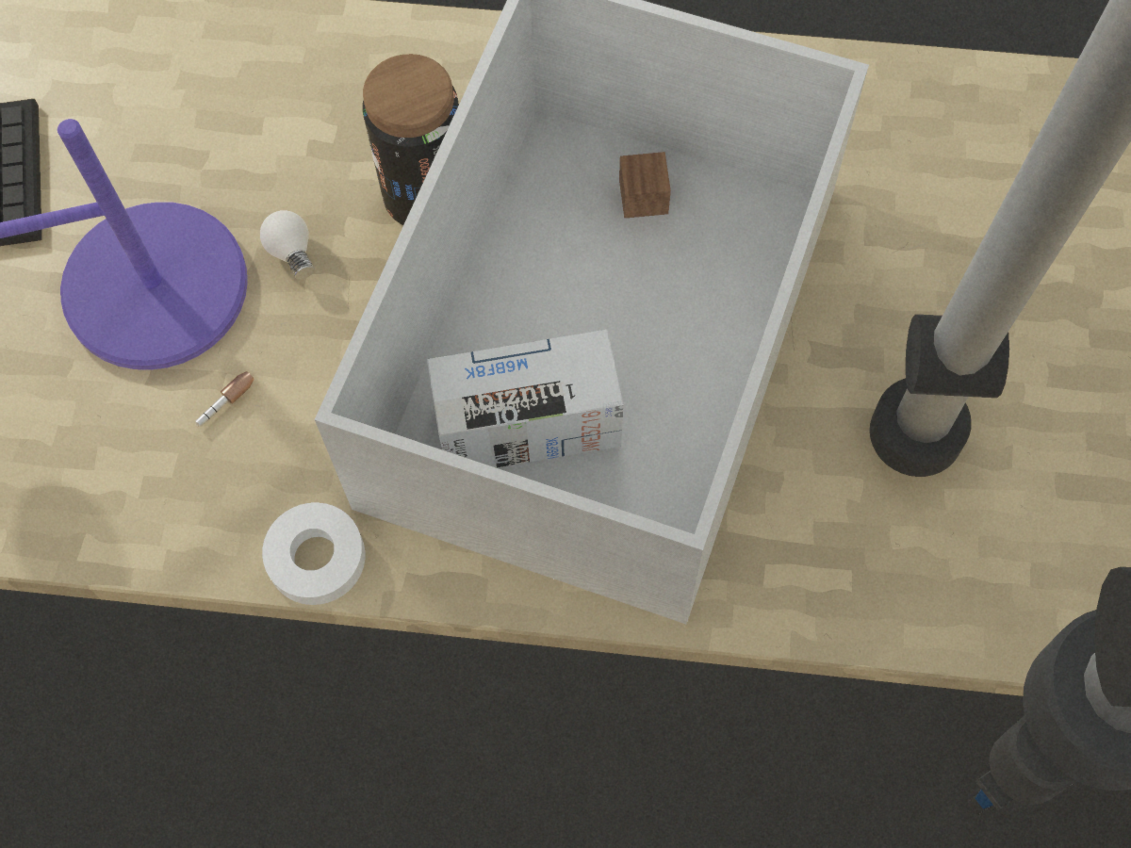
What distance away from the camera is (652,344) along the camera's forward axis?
1185 millimetres

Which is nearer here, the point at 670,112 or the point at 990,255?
the point at 990,255

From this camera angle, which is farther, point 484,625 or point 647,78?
point 647,78

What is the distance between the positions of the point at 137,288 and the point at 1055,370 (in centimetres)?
71.0

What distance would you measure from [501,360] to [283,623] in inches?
40.43

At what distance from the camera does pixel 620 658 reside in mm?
1994

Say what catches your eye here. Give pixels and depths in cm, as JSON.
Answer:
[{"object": "bulb", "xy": [287, 241], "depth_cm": 119.1}]

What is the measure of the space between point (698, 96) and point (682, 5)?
50.79 inches

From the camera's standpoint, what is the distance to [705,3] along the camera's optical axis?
7.861ft

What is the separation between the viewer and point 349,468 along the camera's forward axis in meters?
1.050

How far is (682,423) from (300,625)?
0.998 meters

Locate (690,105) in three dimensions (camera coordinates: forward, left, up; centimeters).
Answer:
(118.6, -9.6, 24.6)

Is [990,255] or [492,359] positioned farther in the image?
[492,359]

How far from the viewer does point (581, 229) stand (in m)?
1.225

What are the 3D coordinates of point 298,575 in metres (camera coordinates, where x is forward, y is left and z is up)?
(1.099, 0.191, -0.108)

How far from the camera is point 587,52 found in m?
1.171

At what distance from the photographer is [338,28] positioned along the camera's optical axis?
1.307 metres

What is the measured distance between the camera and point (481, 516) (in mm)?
1043
